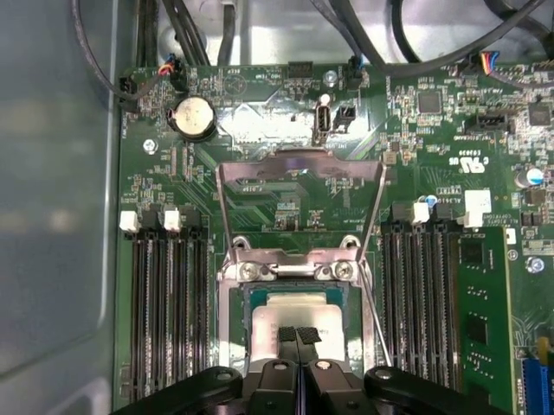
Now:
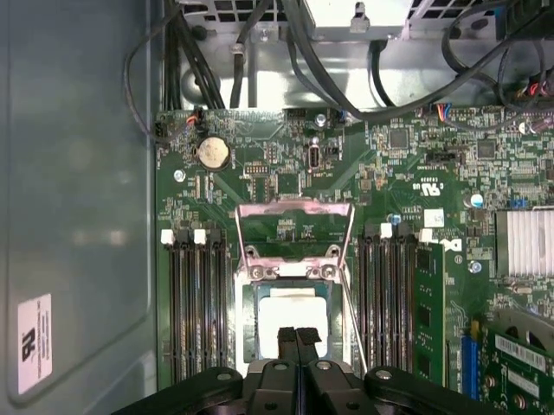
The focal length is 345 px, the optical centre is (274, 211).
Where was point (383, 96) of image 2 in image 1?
[407, 53]
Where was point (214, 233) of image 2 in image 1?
[191, 216]
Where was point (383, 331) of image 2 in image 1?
[417, 351]
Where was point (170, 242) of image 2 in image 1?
[133, 228]
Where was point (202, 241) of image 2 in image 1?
[176, 227]
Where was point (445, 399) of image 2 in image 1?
on the gripper
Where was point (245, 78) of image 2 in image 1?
[237, 36]
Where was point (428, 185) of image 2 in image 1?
[468, 159]
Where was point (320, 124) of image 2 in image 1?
[330, 84]
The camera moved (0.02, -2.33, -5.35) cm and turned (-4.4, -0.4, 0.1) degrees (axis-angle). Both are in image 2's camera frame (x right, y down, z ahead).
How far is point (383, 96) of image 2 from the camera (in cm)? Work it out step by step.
Same point in image 1: (407, 53)
Lens distortion: small
Corrected for the turn = (407, 53) rotated by (4.4, 0.4, -0.1) degrees = (415, 19)
Disparity in y = 19 − 96 = -77 px
Pixels from centre = 19 − 211 = -192 px
Depth = (focal length × move down − pixels from centre × move ahead) / disparity = (345 × (-2.33) − (-192) × (-5.35)) / (-77) = (-803.85 − 1027.2) / (-77) = -1831.05 / (-77) = 23.8 cm
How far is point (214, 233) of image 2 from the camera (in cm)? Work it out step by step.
Same point in image 1: (191, 216)
Lens distortion: small
Corrected for the turn = (191, 216) rotated by (4.4, 0.4, -0.1) degrees = (193, 190)
Disparity in y = 190 − 233 = -43 px
Pixels from centre = 190 − 211 = -21 px
Depth = (focal length × move down − pixels from centre × move ahead) / disparity = (345 × (-2.33) − (-21) × (-5.35)) / (-43) = (-803.85 − 112.35) / (-43) = -916.2 / (-43) = 21.3 cm
